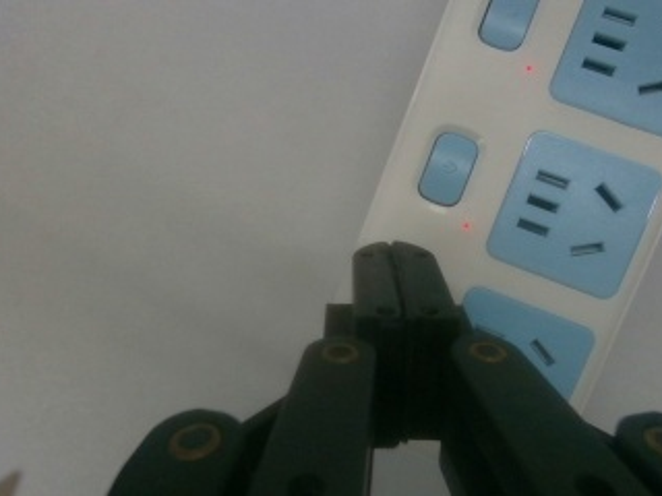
How far is the blue switch located at <452, 158> to the power strip located at <569, 87>? Measure in cm.

3

